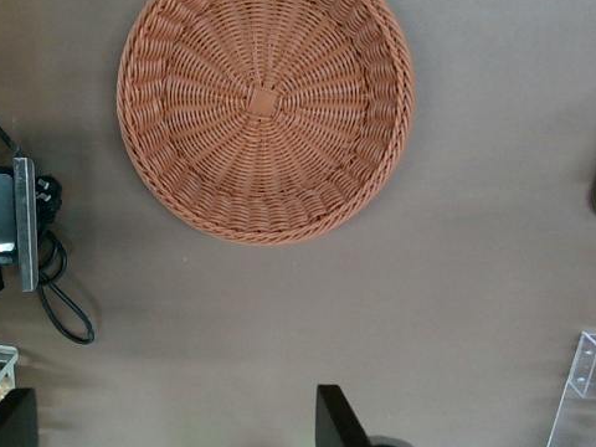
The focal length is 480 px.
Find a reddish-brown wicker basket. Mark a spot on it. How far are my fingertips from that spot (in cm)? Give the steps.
Where the fingertips would meet: pixel (208, 370), depth ~ 16.3 cm
Reddish-brown wicker basket: pixel (263, 88), depth ~ 51.1 cm
Forward = object depth - fingertip depth = 51.1 - 16.3 = 34.8 cm
Right of the fingertips ~ 3.3 cm
Down from the fingertips ~ -18.7 cm
Total distance = sqrt(forward**2 + right**2 + down**2) = sqrt(34.8**2 + 3.3**2 + (-18.7)**2) = 39.6 cm
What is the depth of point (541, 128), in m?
0.520
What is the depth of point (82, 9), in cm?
50.9
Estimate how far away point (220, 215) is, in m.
0.531
